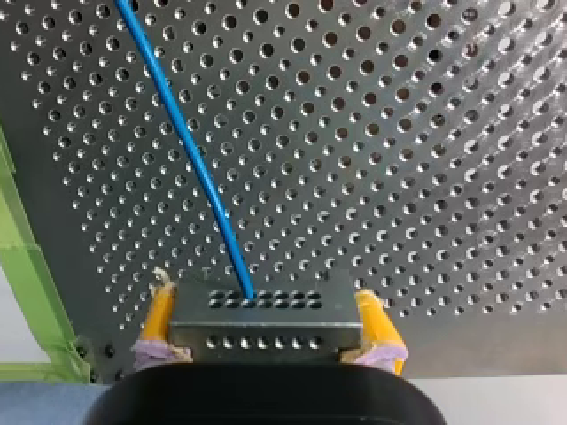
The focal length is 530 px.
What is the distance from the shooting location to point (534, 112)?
338 mm

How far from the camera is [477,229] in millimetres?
379

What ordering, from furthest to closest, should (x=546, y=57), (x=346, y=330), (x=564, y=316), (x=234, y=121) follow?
(x=564, y=316) > (x=234, y=121) > (x=546, y=57) > (x=346, y=330)

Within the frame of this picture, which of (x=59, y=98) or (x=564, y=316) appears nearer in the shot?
(x=59, y=98)

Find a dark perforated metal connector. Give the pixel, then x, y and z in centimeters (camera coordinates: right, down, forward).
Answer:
(266, 323), at (-0.4, 2.3, 11.2)

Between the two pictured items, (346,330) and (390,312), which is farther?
(390,312)

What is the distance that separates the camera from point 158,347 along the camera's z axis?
112 millimetres

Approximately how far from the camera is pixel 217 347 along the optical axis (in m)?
0.115

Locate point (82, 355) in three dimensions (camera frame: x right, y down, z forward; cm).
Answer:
(-18.6, 13.2, 48.4)

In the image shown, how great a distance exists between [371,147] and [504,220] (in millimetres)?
105

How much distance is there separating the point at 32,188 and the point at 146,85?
0.434 ft

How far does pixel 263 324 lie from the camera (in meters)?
0.112

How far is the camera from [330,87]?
1.134ft

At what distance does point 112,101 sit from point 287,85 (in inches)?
4.85

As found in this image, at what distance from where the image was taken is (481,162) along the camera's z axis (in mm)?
356

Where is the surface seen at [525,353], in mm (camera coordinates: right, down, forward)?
(187, 109, 422)

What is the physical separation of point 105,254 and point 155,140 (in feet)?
0.370

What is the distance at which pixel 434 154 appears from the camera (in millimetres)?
359

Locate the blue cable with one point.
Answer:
(186, 140)
